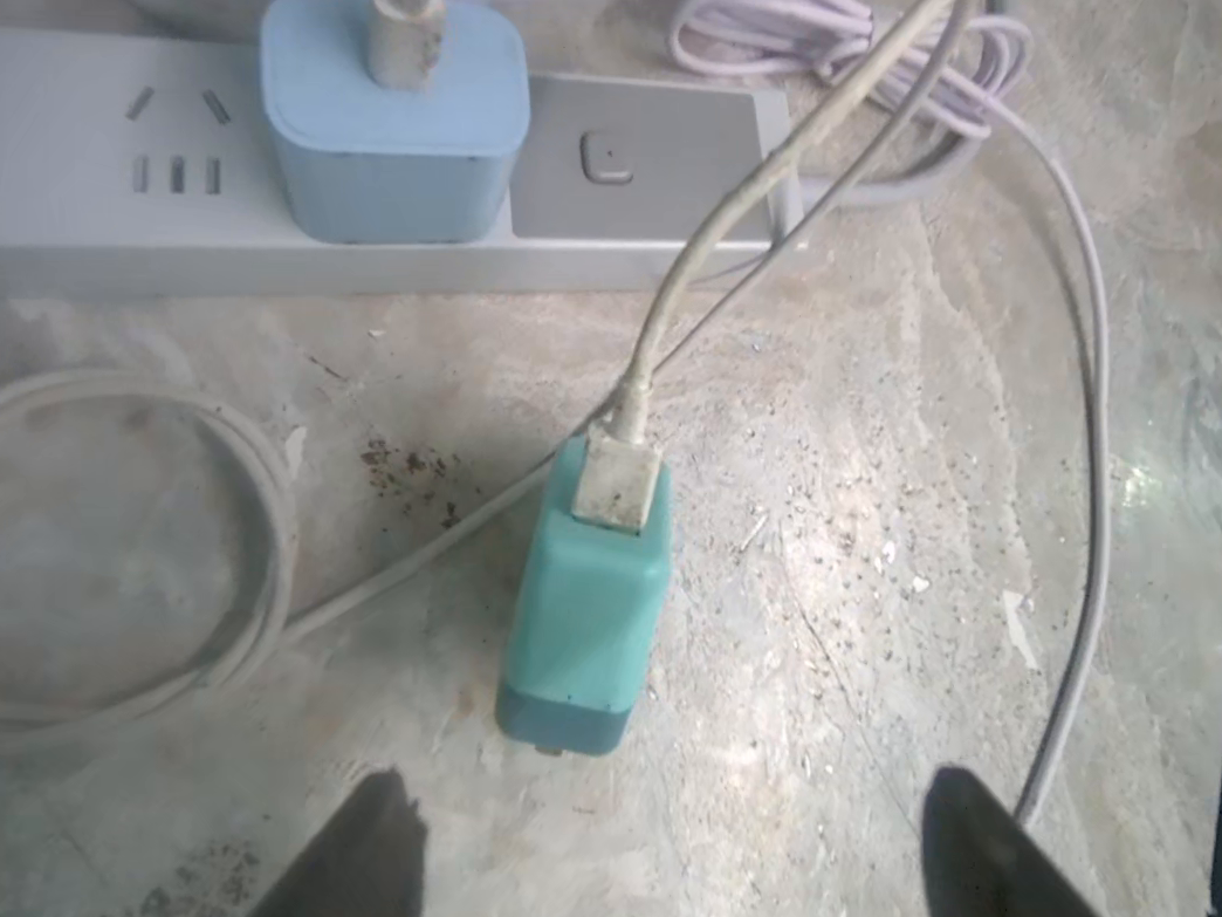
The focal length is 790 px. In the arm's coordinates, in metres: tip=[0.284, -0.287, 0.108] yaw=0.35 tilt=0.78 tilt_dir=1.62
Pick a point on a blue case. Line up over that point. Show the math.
Blue case: pixel (395, 158)
Spot straight below the gripper: (582, 722)
Error right in the image ≈ -0.040 m
Error up in the image ≈ 0.091 m
Image right, in the arm's axes = (cos(yaw), sin(yaw)) = (cos(0.35), sin(0.35)) = (0.939, 0.343)
Image up, in the arm's axes = (-sin(yaw), cos(yaw)) = (-0.343, 0.939)
Move = error right × image right + error up × image up = -0.040 × (0.939, 0.343) + 0.091 × (-0.343, 0.939) = (-0.069, 0.072) m
New position = tip + move = (0.284, -0.287) + (-0.069, 0.072) = (0.215, -0.215) m
Length of the move = √((-0.069)² + 0.072²) = 0.100 m
Lined up before the move (within 0.02 m)? 0.100 ≥ 0.02, so no
